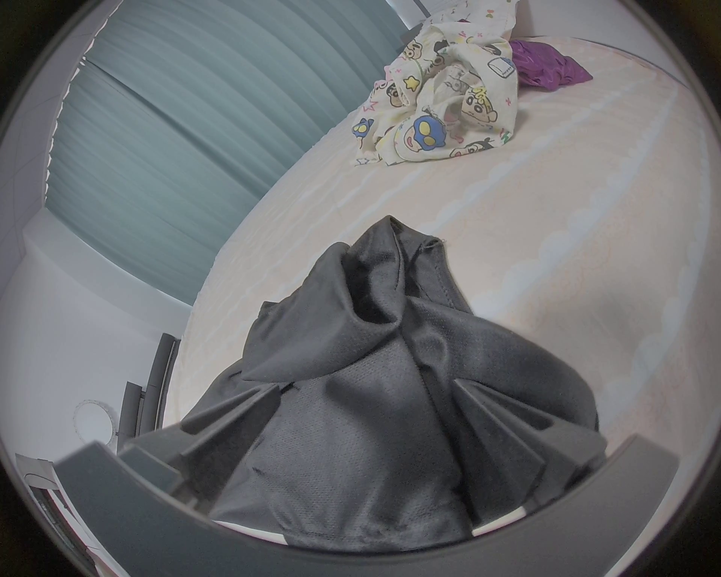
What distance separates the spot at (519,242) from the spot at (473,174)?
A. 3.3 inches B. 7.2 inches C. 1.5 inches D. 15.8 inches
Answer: A. 3.3 inches
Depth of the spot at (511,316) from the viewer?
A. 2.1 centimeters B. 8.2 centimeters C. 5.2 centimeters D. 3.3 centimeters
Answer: B. 8.2 centimeters
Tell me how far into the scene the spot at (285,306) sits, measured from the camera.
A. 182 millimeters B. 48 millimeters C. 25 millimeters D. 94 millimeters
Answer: A. 182 millimeters
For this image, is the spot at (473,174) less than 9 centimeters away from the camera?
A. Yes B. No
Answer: B. No
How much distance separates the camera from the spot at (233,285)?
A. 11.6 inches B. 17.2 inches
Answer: B. 17.2 inches
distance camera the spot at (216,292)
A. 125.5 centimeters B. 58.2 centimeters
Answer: B. 58.2 centimeters
